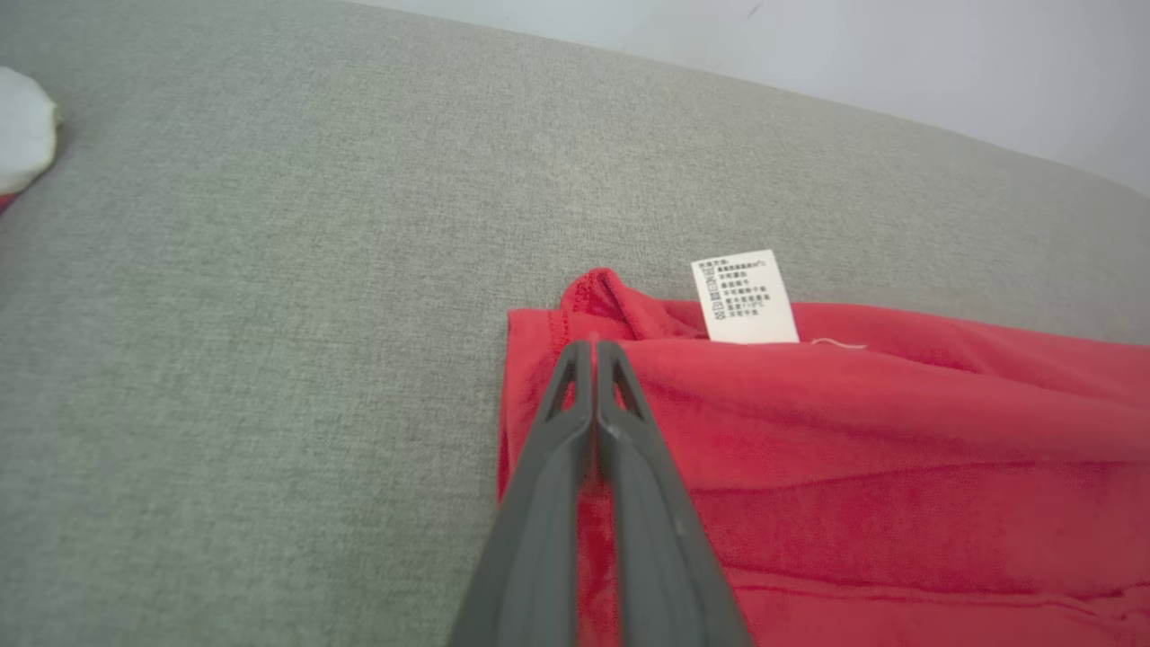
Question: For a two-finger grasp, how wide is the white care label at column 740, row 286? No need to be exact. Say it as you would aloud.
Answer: Three centimetres

